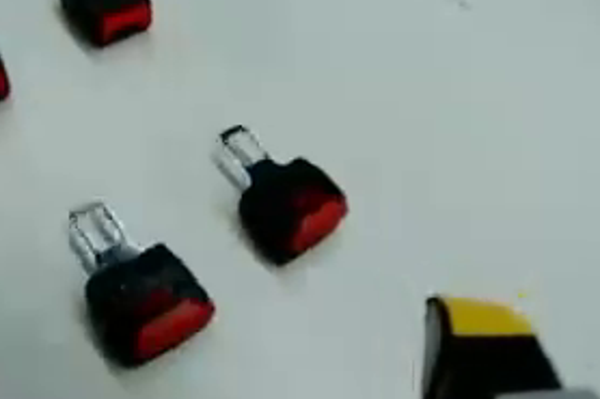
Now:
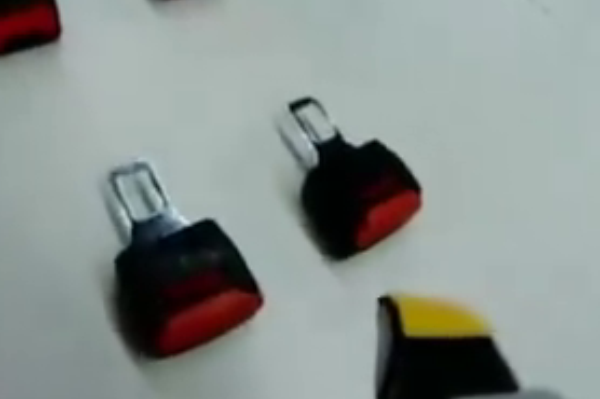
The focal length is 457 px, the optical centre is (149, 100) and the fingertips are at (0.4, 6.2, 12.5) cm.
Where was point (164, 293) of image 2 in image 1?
[129, 311]
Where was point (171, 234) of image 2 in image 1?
[129, 259]
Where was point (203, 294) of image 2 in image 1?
[162, 308]
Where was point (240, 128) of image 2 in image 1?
[179, 158]
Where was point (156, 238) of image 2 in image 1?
[116, 264]
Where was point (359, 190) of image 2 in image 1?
[290, 204]
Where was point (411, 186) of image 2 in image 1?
[336, 195]
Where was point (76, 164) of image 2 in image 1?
[38, 208]
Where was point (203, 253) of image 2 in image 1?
[158, 273]
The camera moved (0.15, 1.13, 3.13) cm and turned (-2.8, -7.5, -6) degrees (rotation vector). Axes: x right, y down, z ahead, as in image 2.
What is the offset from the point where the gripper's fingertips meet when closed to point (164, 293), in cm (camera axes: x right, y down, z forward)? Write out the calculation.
In image 1: (129, 311)
Lens distortion: too large to triangulate
Depth ~ 16.1 cm
Right of the camera ~ 0.6 cm
Down from the camera ~ 7.3 cm
Offset = (right, down, depth) - fingertips = (0.6, 7.3, 16.1) - (0.4, 6.2, 12.5) = (0.2, 1.1, 3.6) cm
Between the fingers? no
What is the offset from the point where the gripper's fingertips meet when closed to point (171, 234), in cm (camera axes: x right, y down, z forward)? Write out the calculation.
In image 1: (129, 259)
Lens distortion: small
Corrected for the turn = (129, 259) rotated by (2.8, 7.5, 6) degrees = (174, 235)
Parallax in x = 174 - 171 = 3 px, too small to triangulate
Depth ~ 18.4 cm
Right of the camera = (x - centre x) * depth / focal length = (171 - 149) * 18.4 / 457 = 0.9 cm
Down from the camera = (y - centre y) * depth / focal length = (234 - 100) * 18.4 / 457 = 5.4 cm
Offset = (right, down, depth) - fingertips = (0.9, 5.4, 18.4) - (0.4, 6.2, 12.5) = (0.5, -0.8, 5.9) cm
Between the fingers? no
